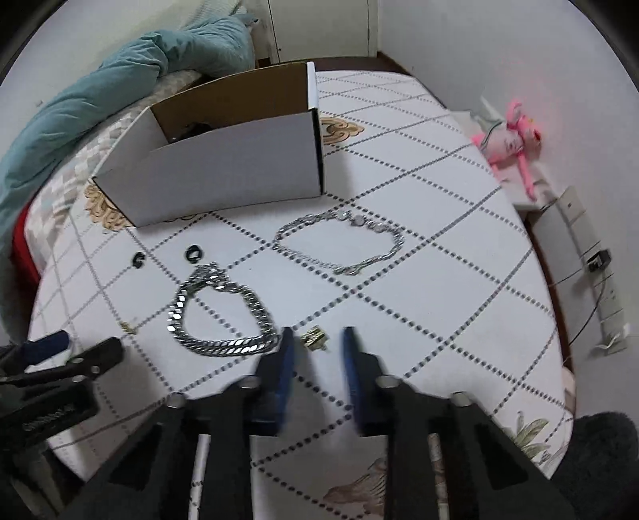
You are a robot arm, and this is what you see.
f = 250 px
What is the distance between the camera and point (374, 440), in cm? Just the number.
10.3
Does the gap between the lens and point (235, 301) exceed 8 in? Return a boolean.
False
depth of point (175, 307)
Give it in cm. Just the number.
14.4
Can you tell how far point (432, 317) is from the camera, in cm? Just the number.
13.0
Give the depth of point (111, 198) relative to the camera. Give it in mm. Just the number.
144
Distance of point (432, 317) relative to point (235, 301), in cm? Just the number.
11.8
